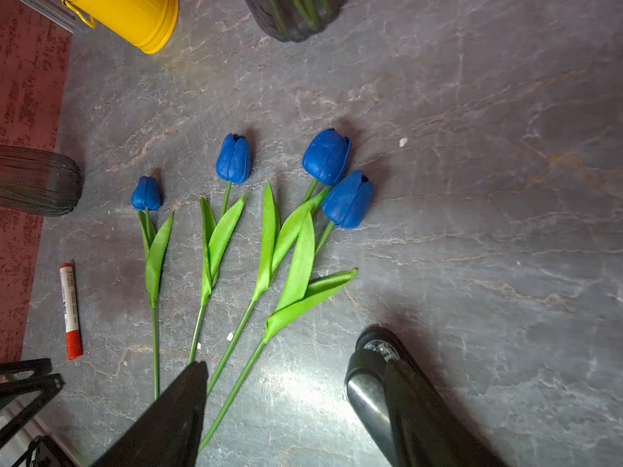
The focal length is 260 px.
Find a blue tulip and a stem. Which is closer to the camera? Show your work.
Blue tulip: pixel (145, 198), depth ≈ 32.5 cm
Stem: pixel (259, 349), depth ≈ 25.1 cm
Compare the depths: 25.1 < 32.5
Closer to the camera: stem
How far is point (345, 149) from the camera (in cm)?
21.3
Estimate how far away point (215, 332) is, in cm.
28.8
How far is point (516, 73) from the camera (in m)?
0.181
